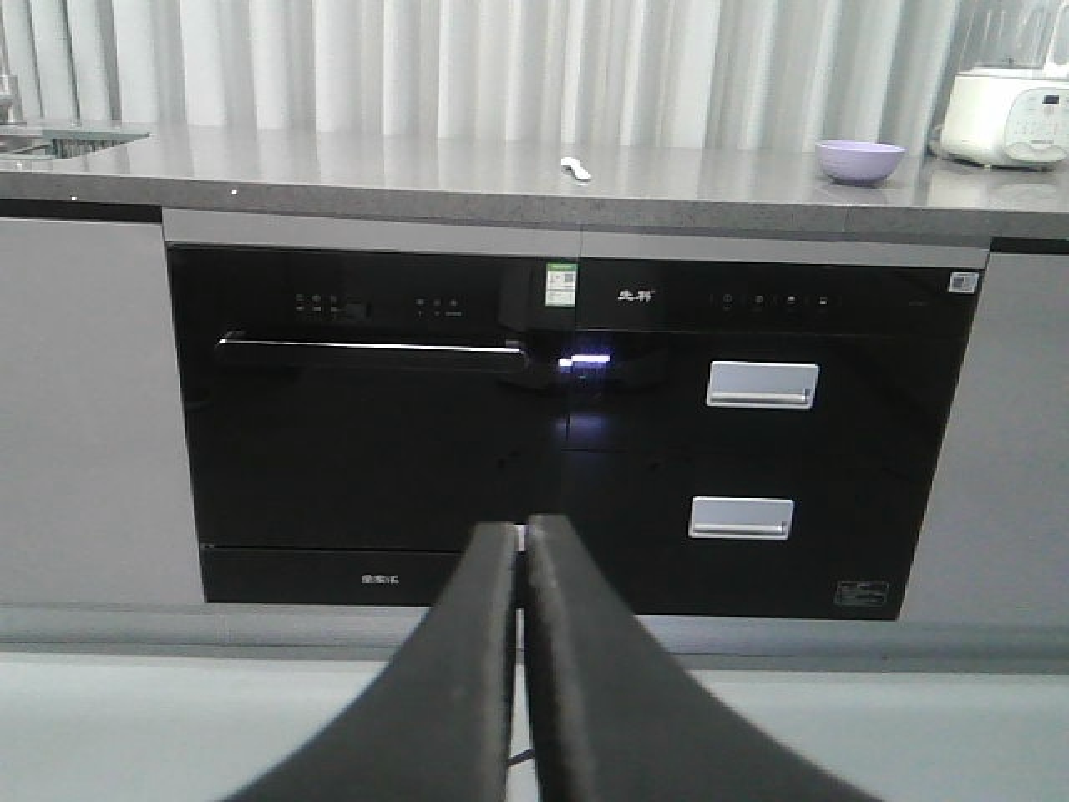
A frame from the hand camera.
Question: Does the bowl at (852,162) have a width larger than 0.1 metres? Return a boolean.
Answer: False

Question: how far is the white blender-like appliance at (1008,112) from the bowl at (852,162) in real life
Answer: ~0.47 metres

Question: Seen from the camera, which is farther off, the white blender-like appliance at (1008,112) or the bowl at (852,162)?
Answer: The white blender-like appliance

